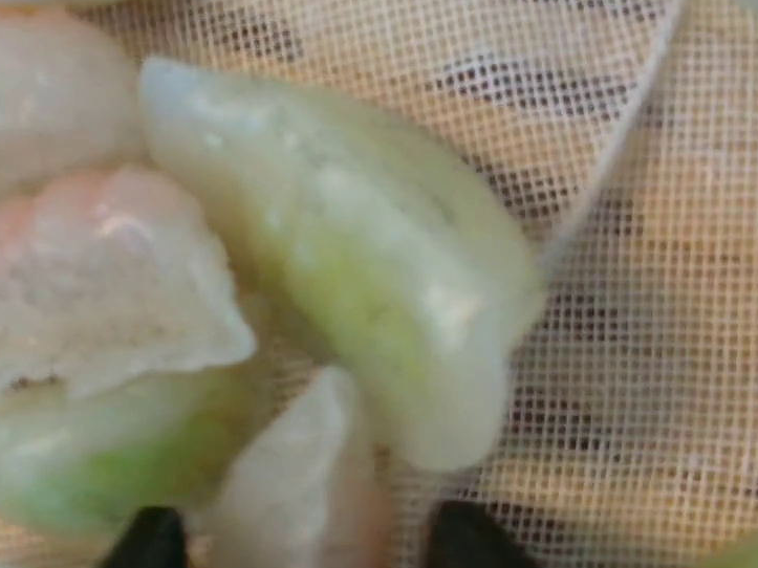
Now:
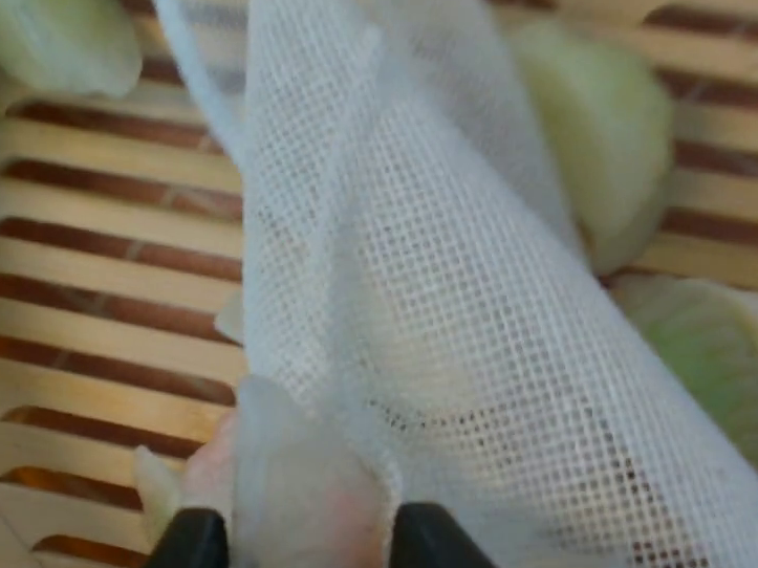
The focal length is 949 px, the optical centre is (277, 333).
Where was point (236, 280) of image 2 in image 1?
hidden
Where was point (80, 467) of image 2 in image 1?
out of view
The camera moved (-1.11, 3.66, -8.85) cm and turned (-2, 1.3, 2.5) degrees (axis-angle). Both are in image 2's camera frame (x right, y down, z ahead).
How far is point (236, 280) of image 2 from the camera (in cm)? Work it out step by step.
In image 1: hidden, so can't triangulate
Estimated depth ~ 21.3 cm
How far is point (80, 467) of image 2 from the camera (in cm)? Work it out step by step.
In image 1: out of view, so can't triangulate
Estimated depth ~ 21.6 cm
